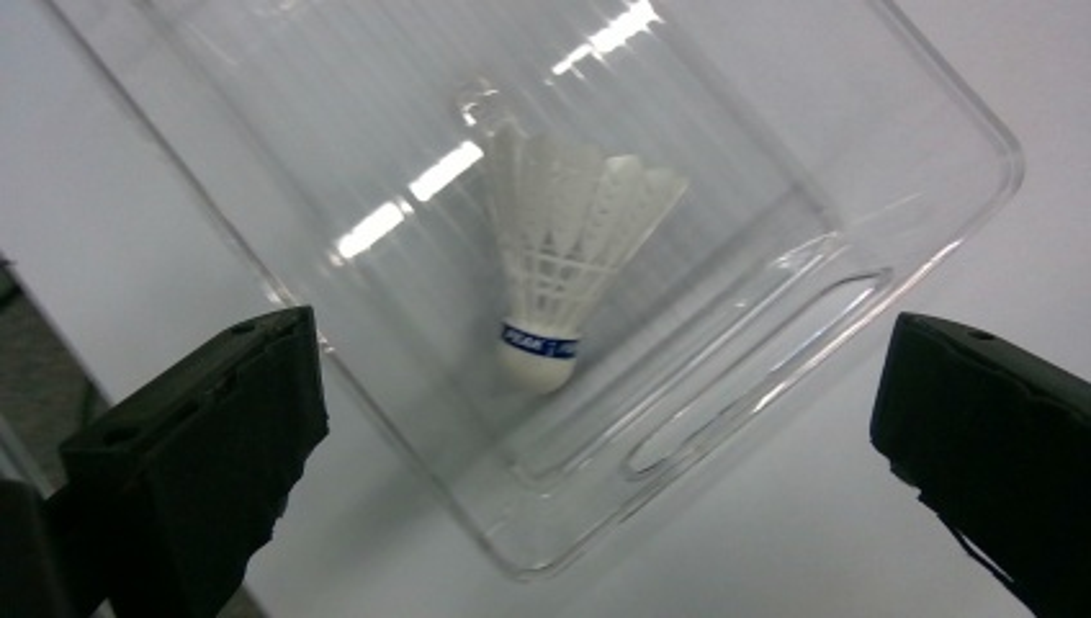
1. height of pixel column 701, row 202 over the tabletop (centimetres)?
0.0 cm
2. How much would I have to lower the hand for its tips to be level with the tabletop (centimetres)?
9.1 cm
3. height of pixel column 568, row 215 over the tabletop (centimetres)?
3.0 cm
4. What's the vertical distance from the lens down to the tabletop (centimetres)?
20.5 cm
